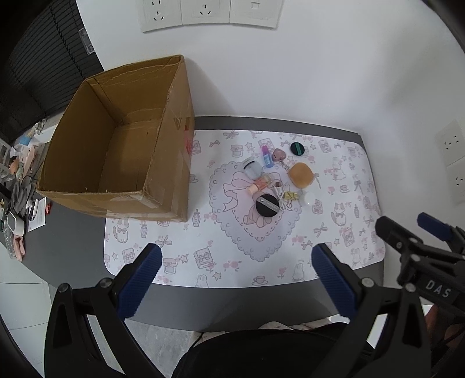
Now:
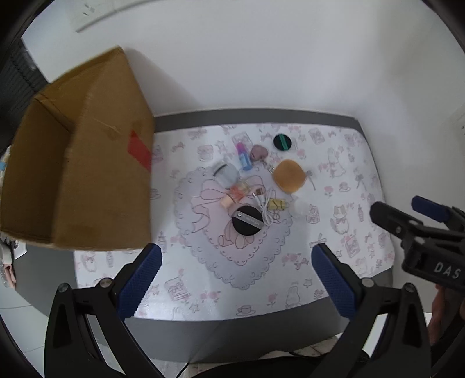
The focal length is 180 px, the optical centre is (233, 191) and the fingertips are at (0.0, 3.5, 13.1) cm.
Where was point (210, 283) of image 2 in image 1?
[233, 253]
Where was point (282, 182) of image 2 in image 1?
[296, 179]
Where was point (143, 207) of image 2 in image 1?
[185, 187]
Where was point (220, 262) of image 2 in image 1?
[243, 236]
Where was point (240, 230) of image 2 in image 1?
[261, 212]
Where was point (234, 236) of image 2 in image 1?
[256, 217]
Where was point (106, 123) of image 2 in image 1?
[175, 116]
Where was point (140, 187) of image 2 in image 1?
[186, 171]
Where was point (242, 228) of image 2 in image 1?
[263, 210]
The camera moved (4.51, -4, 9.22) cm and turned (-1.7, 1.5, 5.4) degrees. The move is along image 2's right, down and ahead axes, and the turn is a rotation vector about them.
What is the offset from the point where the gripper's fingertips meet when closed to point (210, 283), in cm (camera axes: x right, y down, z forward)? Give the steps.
Match in image 1: (233, 253)
Lens distortion: too large to triangulate
Estimated depth: about 30.1 cm
Right of the camera: about -4.2 cm
Down from the camera: about 16.8 cm
Offset = (right, down, depth) - fingertips = (-4.2, 16.8, 30.1) - (0.0, 3.5, 13.1) = (-4.2, 13.3, 17.0) cm
Would closing now pinch that exact spot? no
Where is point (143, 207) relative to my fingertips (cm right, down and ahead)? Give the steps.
Match in image 1: (185, 187)
Lens distortion: too large to triangulate
Estimated depth: about 29.8 cm
Right of the camera: about -16.4 cm
Down from the camera: about 2.8 cm
Offset = (right, down, depth) - fingertips = (-16.4, 2.8, 29.8) - (0.0, 3.5, 13.1) = (-16.4, -0.7, 16.7) cm
Would closing now pinch that exact spot? no
